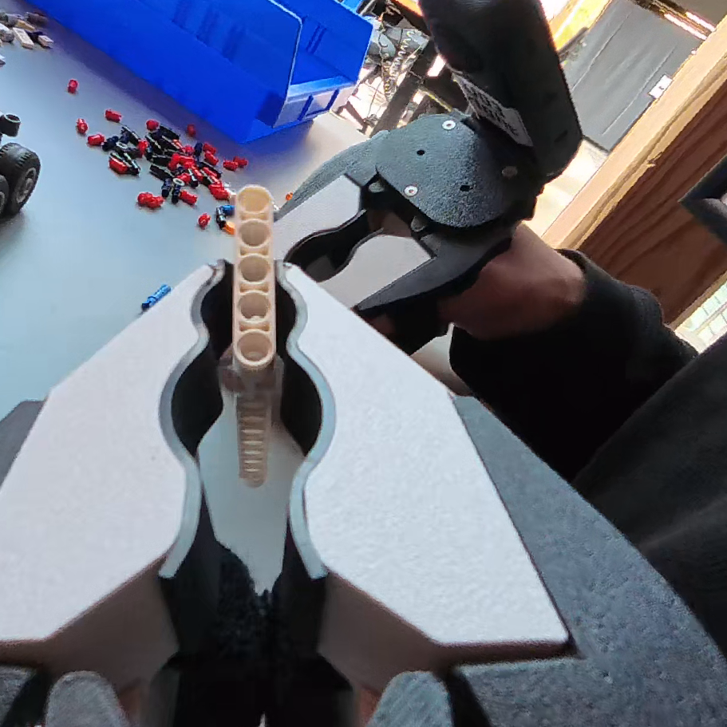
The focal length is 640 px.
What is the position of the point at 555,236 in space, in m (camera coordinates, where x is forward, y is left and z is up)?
(0.928, -0.243, 0.177)

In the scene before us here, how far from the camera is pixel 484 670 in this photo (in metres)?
0.066

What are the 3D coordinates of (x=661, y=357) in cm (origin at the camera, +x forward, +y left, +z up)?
(35.3, -14.2, 0.5)

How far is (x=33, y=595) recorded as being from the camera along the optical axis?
0.064 m

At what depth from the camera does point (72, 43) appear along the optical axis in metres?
0.464

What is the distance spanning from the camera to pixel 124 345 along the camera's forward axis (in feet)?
0.343

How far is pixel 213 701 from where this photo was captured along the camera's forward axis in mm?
177

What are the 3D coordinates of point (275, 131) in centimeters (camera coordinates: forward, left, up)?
(54.5, 8.3, 20.3)

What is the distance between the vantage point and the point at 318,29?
2.036 ft

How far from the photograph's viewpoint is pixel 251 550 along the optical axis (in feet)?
0.719

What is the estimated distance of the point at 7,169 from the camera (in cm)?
25.4

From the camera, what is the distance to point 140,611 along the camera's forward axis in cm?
6.5
